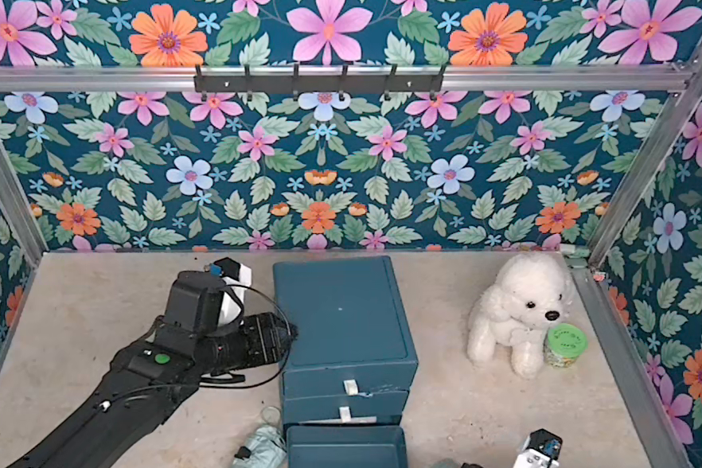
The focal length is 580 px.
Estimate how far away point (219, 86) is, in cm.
93.5
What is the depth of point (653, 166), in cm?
106.5
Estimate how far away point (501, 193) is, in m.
1.156
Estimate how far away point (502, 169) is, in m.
1.109
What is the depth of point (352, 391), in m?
0.800
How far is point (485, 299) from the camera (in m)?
0.969
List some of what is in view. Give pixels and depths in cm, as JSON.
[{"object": "black hook rail", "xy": [345, 84], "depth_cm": 93.6}, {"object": "white plush dog toy", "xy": [532, 293], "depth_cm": 92.5}]
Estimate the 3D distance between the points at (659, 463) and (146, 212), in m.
1.026
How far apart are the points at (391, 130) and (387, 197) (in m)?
0.154
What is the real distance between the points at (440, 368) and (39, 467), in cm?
74.8
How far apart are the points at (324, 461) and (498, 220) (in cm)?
63.7
